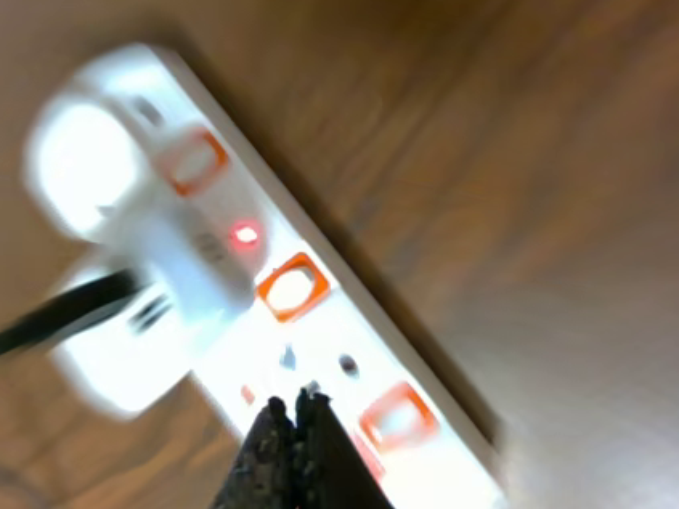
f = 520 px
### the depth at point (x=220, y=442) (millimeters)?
225 millimeters

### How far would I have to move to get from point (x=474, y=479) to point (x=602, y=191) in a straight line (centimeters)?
9.6 centimeters

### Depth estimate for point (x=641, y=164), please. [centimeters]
15.9 centimeters

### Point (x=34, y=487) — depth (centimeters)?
27.2 centimeters

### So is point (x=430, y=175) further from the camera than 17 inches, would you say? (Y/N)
N

